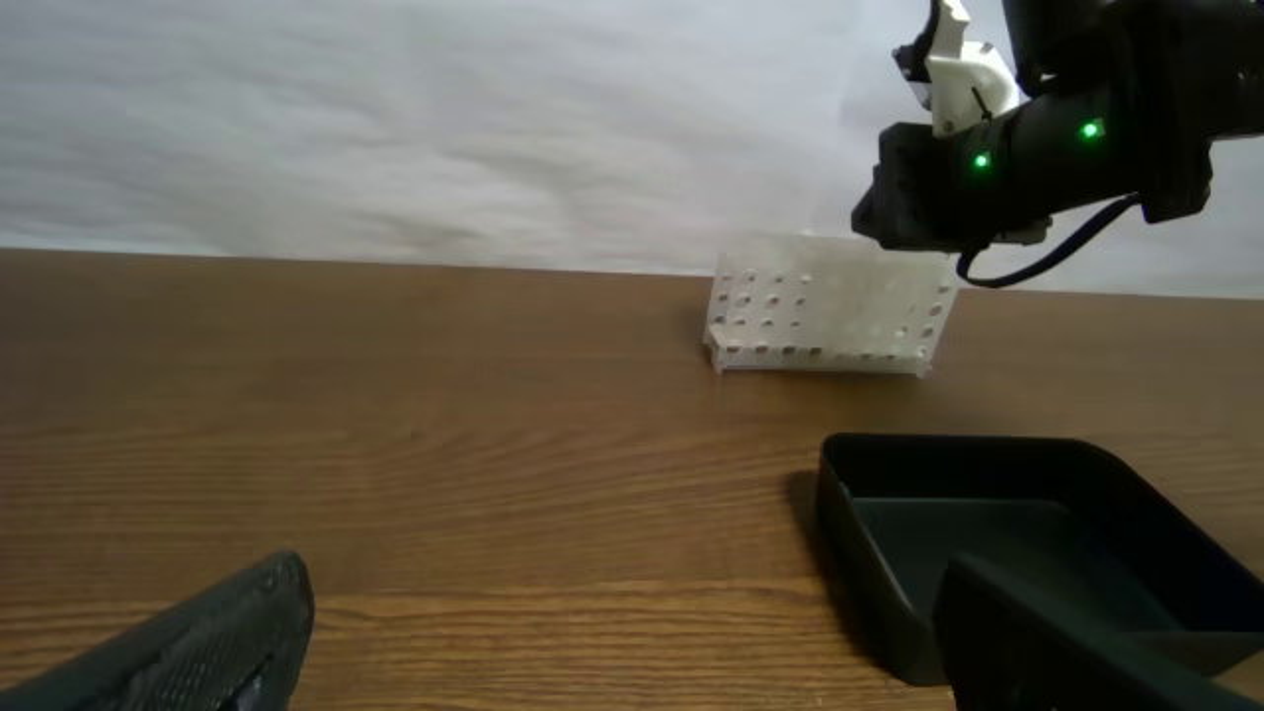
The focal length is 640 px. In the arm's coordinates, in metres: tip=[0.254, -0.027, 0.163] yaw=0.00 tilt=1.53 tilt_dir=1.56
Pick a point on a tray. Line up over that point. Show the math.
Tray: at (1027, 534)
Going straight down, the gripper lands: below the picture
Error right in the picture ≈ 0.241 m
Error up in the picture ≈ 0.220 m
Picture right, in the arm's axes = (cos(yaw), sin(yaw)) = (cos(0.00), sin(0.00)) = (1.000, 0.000)
Picture up, in the arm's axes = (-sin(yaw), cos(yaw)) = (0.000, 1.000)
Move = error right × picture right + error up × picture up = 0.241 × (1.000, 0.000) + 0.220 × (0.000, 1.000) = (0.241, 0.220) m
Goal = tip + move = (0.254, -0.027) + (0.241, 0.220) = (0.495, 0.193) m
Distance to move = √(0.241² + 0.220²) = 0.326 m
Lined up already (within 0.02 m)? 0.326 ≥ 0.02, so no
